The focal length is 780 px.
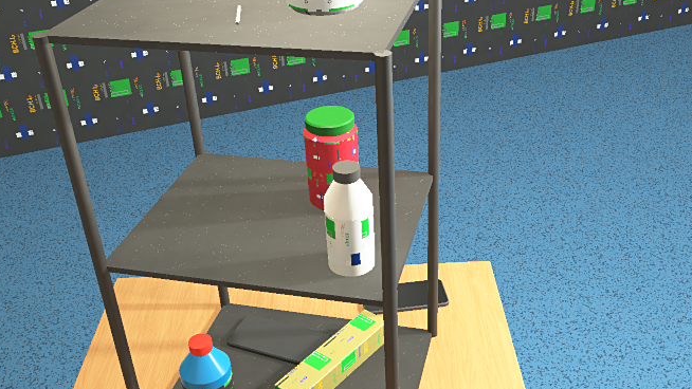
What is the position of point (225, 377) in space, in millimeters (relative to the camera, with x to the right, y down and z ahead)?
(-158, 242, 1036)

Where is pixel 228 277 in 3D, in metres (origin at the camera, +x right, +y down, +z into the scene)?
(-0.135, 0.095, 0.903)

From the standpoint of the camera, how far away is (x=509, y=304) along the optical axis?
2732mm

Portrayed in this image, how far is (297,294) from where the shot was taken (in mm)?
878

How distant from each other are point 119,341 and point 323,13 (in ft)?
1.61

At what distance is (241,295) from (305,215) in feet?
1.28

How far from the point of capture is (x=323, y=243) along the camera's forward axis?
3.120 feet

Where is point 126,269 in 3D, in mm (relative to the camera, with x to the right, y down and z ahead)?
(-258, 88, 927)

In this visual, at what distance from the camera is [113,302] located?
95.9 centimetres

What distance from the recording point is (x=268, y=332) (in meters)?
1.24

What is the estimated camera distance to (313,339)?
1.22 metres

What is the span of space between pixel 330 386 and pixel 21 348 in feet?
6.24

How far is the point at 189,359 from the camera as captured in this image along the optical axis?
3.369 feet

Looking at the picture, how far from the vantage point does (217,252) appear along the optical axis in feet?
3.11

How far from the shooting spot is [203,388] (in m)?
1.02
